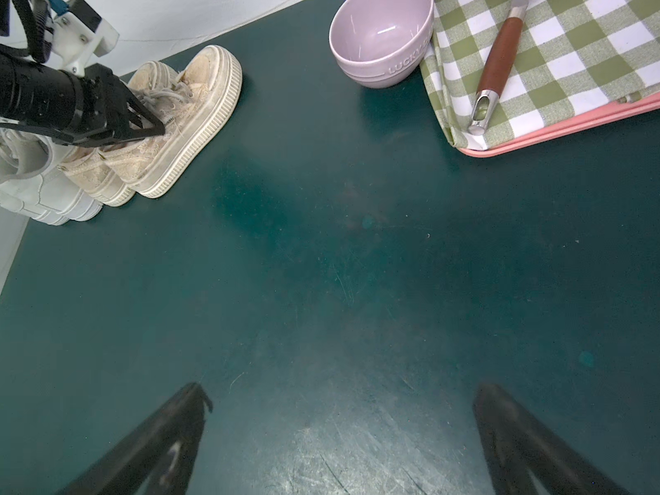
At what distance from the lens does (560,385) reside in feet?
0.707

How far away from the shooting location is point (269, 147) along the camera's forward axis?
0.398 m

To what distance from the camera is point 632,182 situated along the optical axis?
0.235 m

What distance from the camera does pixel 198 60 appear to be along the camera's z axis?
43.5 cm

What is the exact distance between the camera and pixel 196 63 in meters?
0.437

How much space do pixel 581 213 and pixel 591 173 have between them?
0.038 m

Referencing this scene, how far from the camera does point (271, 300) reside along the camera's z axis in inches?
12.84

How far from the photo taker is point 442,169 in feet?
0.973

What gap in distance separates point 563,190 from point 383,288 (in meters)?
0.184

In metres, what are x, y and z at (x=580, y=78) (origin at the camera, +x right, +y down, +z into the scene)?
(0.237, -0.149, 0.260)

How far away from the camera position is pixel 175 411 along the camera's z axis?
78 millimetres

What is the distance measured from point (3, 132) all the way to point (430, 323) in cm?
65.4

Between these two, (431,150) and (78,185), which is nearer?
(431,150)

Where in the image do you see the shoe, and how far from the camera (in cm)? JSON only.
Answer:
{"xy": [192, 103], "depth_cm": 42.0}

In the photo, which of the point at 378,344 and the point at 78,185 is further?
the point at 78,185

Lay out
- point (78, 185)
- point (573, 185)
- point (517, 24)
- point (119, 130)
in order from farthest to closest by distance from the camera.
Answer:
1. point (78, 185)
2. point (119, 130)
3. point (517, 24)
4. point (573, 185)

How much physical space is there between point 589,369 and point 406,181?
0.703 ft

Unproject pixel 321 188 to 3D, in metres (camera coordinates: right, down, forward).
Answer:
(-0.011, -0.069, 0.345)
